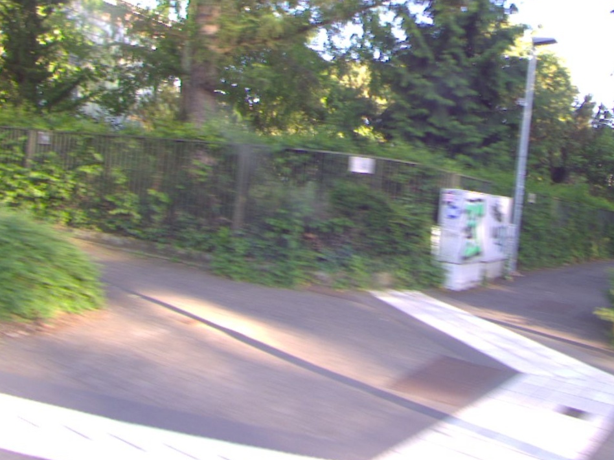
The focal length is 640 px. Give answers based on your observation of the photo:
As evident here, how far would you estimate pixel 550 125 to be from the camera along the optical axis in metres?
38.1

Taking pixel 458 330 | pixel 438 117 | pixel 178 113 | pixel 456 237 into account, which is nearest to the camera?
pixel 458 330

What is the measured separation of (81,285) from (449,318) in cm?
409

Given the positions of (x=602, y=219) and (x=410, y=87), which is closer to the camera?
(x=410, y=87)

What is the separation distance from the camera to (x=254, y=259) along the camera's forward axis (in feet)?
29.5

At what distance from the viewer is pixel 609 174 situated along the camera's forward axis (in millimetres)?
41028

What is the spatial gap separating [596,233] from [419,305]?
568 inches

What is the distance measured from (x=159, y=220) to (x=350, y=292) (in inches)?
129

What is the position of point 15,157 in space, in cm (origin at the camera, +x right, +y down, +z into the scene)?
(-520, -126, 1221)

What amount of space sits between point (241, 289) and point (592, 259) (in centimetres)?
1535

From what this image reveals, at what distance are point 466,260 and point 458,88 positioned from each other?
6934 mm

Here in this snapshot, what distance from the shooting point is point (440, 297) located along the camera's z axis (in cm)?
890

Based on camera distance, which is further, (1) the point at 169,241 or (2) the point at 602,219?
(2) the point at 602,219

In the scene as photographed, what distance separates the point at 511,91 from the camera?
55.1 ft

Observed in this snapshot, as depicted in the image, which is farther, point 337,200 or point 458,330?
point 337,200

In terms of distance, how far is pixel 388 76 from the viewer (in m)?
15.5

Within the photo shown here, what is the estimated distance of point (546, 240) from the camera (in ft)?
48.7

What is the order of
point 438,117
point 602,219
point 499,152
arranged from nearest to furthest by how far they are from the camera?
point 499,152
point 438,117
point 602,219

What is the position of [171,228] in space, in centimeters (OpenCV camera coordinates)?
(-201, -2, 998)

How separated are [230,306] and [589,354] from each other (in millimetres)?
3970

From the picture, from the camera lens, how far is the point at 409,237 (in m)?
9.27

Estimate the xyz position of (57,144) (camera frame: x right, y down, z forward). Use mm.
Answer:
(-4314, -1453, 11760)

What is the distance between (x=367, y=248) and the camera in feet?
29.4
